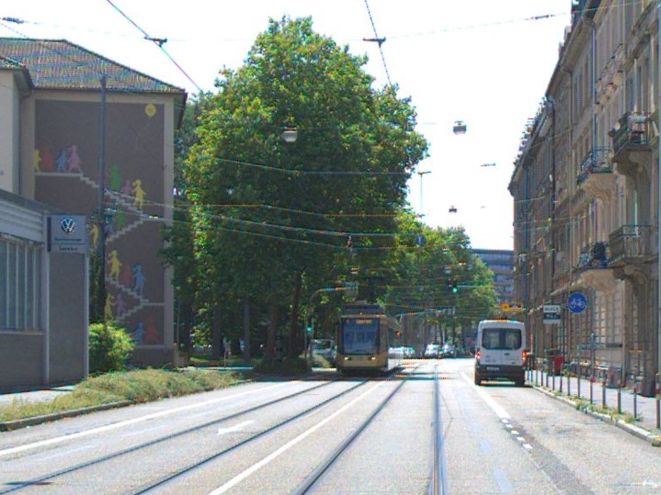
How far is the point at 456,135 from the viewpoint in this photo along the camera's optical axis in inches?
2052

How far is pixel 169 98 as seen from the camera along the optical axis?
79201 mm

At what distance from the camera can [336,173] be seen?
73080 mm

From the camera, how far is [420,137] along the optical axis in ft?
263

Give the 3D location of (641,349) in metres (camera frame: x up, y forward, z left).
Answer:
(-3.19, 48.46, -10.29)

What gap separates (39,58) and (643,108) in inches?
1720

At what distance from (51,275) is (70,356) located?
410 cm

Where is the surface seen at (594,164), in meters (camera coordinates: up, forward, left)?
(3.26, 60.86, -10.88)

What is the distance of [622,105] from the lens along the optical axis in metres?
51.7

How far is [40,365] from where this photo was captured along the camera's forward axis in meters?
51.2

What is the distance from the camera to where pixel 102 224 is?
64.0m

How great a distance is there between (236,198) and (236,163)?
229 cm

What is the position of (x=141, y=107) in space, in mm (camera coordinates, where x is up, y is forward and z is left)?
(6891, 79194, 9794)

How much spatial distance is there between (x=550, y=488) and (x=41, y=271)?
123 feet

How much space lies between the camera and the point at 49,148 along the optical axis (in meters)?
78.5

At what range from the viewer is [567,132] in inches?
2871

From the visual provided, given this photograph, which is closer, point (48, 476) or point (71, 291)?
point (48, 476)

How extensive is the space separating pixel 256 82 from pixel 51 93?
10.9 m

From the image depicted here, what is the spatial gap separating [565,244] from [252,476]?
5922 centimetres
